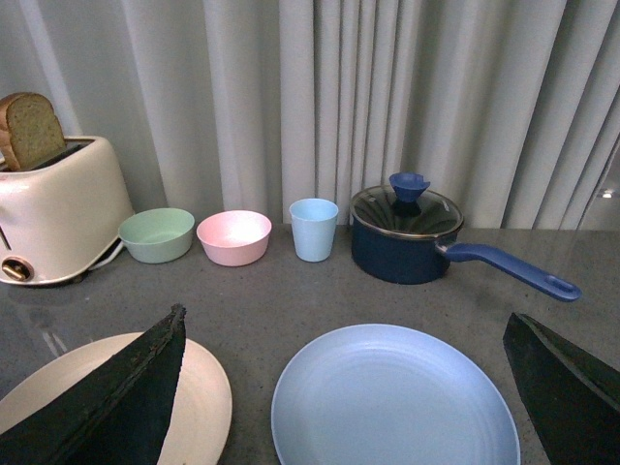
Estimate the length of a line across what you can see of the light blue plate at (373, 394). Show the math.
Real size ≈ 22.3 cm
Edge pixels: (274, 394), (500, 394)
Size in pixels = 500 − 274 = 226 px
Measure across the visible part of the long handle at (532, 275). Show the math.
Real size ≈ 16.4 cm
Edge pixels: (447, 245), (580, 293)
Size in pixels = √((580 − 447)² + (293 − 245)²) = 141 px
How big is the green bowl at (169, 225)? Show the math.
Real size ≈ 11.2 cm
Edge pixels: (119, 235), (192, 235)
Size in pixels = 192 − 119 = 73 px
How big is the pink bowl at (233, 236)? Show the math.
Real size ≈ 10.9 cm
Edge pixels: (199, 238), (267, 238)
Size in pixels = 267 − 199 = 68 px
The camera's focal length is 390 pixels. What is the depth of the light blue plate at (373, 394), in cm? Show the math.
Distance from the camera = focal length × real size ÷ size in pixels = 390 × 22.3 ÷ 226 = 38.5 cm
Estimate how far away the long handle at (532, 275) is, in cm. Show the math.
Distance from the camera = focal length × real size ÷ size in pixels = 390 × 16.4 ÷ 141 = 45.4 cm
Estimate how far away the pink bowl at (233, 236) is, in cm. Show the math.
Distance from the camera = focal length × real size ÷ size in pixels = 390 × 10.9 ÷ 68 = 62.5 cm
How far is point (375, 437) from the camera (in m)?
0.358
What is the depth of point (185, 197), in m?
0.719
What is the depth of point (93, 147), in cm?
59.4
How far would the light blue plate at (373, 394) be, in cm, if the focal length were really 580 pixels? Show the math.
Distance from the camera = focal length × real size ÷ size in pixels = 580 × 22.3 ÷ 226 = 57.2 cm
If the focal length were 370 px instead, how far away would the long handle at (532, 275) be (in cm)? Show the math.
Distance from the camera = focal length × real size ÷ size in pixels = 370 × 16.4 ÷ 141 = 43.0 cm
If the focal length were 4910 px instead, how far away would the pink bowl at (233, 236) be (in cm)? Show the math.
Distance from the camera = focal length × real size ÷ size in pixels = 4910 × 10.9 ÷ 68 = 787.0 cm
